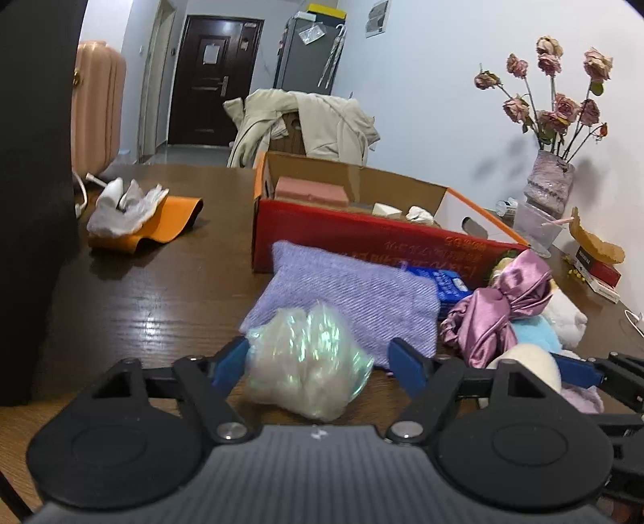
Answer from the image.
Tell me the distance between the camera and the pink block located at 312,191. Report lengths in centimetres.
Estimated at 40.8 cm.
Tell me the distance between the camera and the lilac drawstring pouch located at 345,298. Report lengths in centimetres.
Estimated at 20.8 cm.
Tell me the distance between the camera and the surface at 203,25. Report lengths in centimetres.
Estimated at 305.0 cm.
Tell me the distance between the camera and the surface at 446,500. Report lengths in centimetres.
Estimated at 3.6 cm.
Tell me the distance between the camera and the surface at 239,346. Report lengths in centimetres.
Estimated at 13.0 cm.
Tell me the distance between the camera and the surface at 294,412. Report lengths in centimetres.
Estimated at 15.9 cm.
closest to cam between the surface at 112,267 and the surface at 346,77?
The surface at 112,267 is the nearer one.
